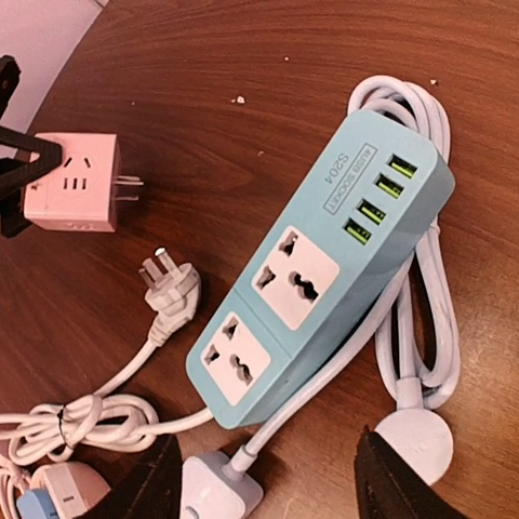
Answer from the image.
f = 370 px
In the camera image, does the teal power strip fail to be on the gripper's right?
no

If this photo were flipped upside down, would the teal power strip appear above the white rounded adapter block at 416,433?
no

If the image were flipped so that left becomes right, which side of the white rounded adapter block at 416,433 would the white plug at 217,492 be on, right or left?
right

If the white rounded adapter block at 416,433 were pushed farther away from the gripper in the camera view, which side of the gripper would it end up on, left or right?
right

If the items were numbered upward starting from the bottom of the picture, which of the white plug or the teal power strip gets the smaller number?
the white plug

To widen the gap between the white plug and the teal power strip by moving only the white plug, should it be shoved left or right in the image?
left

